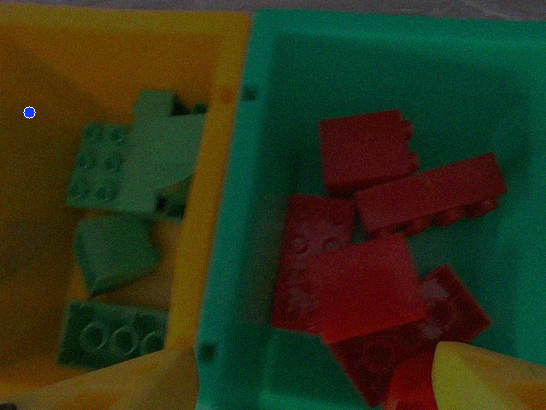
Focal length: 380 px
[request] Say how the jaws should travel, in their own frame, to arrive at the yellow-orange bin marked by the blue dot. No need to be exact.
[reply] The yellow-orange bin marked by the blue dot is 6 inches left, 2 inches up and 5 inches forward.
